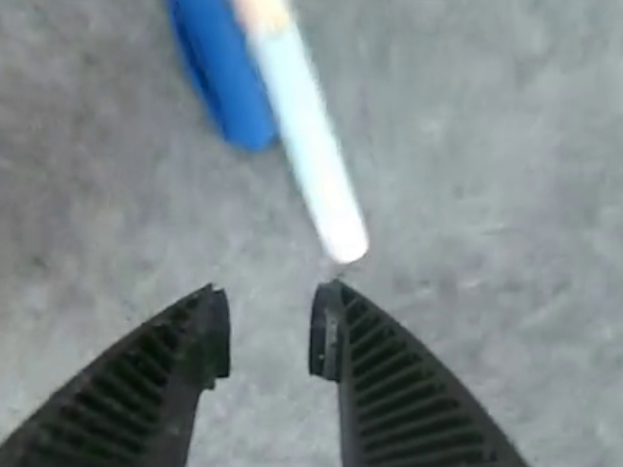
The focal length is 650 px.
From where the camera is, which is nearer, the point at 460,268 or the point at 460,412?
the point at 460,412

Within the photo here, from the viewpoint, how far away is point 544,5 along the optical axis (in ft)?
0.52

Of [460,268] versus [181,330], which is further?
[460,268]

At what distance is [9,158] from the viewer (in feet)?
0.52

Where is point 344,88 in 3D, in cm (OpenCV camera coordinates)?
(0.8, -3.5, 16.0)

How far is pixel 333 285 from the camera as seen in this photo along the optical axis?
137 mm

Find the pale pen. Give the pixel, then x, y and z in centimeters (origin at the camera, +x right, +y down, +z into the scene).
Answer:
(302,159), at (-0.2, -1.8, 16.1)

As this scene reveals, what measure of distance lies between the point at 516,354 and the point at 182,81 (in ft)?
0.40

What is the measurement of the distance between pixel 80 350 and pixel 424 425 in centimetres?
11.5

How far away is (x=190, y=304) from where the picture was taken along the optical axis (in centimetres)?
12.6

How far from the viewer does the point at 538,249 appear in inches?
7.13

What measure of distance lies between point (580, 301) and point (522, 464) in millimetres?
112

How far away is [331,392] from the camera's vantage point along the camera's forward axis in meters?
0.19

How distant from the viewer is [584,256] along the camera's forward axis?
18.3 centimetres

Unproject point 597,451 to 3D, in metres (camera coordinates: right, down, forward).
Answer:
(0.087, 0.067, 0.208)

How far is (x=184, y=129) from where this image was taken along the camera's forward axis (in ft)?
0.52

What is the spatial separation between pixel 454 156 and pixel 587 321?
6.4 centimetres

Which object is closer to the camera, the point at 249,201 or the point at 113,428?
the point at 113,428

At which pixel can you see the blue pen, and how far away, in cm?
[217, 71], 14.7 cm
